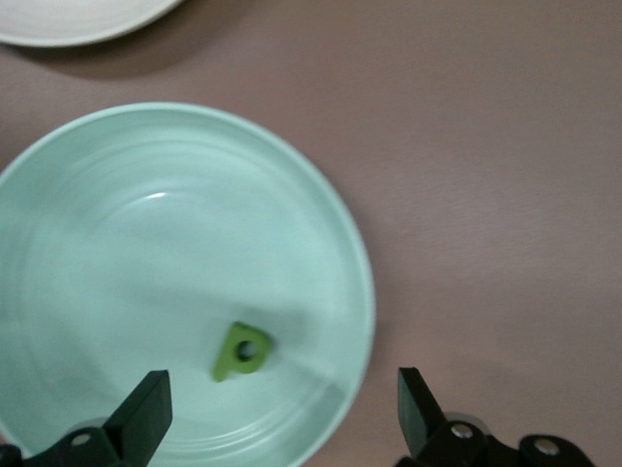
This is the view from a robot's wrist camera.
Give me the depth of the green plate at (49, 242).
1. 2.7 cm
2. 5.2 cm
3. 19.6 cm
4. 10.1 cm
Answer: 3
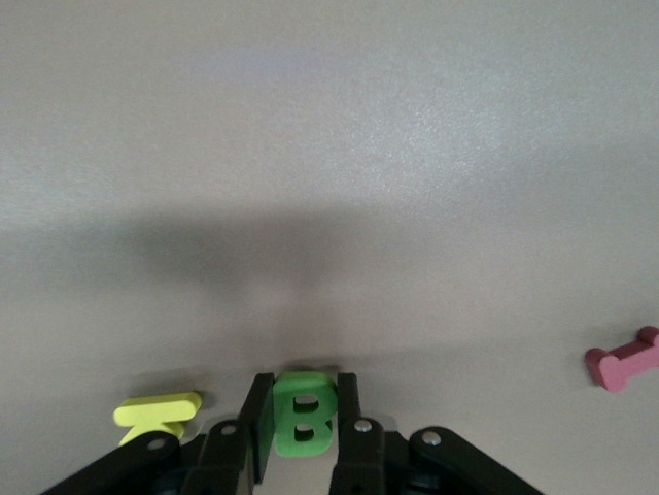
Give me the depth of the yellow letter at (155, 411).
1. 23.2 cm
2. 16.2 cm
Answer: 2
